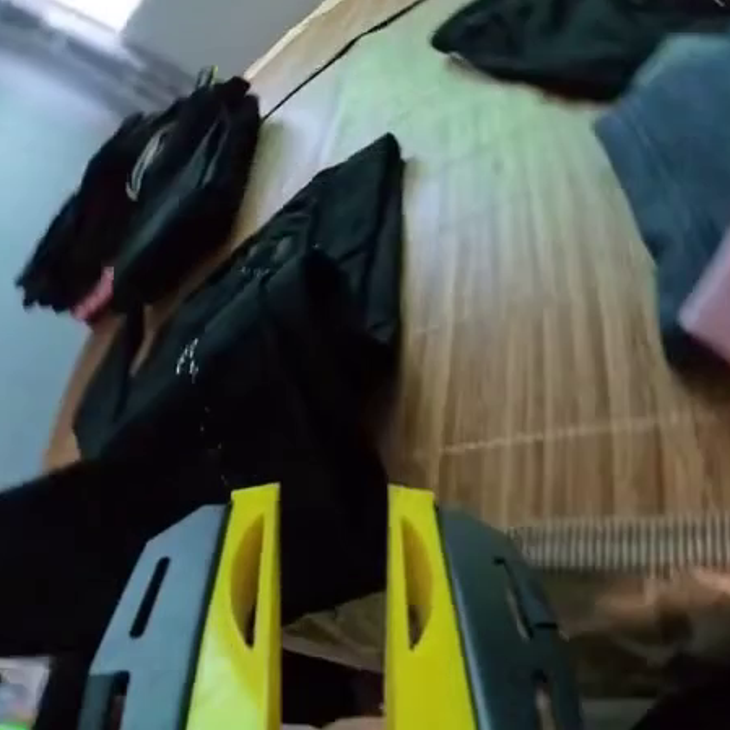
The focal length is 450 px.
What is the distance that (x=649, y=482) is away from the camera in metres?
0.12

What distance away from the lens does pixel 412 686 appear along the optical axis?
0.06 m

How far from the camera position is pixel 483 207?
0.806 feet

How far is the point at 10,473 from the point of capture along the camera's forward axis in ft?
4.46

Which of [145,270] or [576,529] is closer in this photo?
[576,529]

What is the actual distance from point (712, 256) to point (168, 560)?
0.18m

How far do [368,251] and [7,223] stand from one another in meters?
2.03

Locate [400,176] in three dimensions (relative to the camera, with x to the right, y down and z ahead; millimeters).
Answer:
(25, -132, 314)

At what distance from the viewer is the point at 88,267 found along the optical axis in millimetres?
952

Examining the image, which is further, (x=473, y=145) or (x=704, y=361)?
(x=473, y=145)

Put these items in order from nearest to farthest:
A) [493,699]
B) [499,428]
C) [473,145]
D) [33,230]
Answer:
[493,699]
[499,428]
[473,145]
[33,230]

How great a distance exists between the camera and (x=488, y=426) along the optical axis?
0.566 ft

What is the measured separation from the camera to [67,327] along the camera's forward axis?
1.67m

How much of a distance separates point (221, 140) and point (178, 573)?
0.63m

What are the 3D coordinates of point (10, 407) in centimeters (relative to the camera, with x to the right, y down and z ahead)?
(-133.4, 6.1, 142.3)

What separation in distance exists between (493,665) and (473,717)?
1.1cm

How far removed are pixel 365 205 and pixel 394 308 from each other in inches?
3.67

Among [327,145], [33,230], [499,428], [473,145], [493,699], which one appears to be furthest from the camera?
[33,230]

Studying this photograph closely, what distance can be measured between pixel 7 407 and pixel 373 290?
178.6 centimetres

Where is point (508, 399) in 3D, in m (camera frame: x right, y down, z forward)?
(0.055, 0.011, 0.173)

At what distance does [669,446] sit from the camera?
0.12 meters

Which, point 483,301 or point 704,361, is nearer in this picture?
point 704,361

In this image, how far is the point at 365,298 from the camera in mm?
248
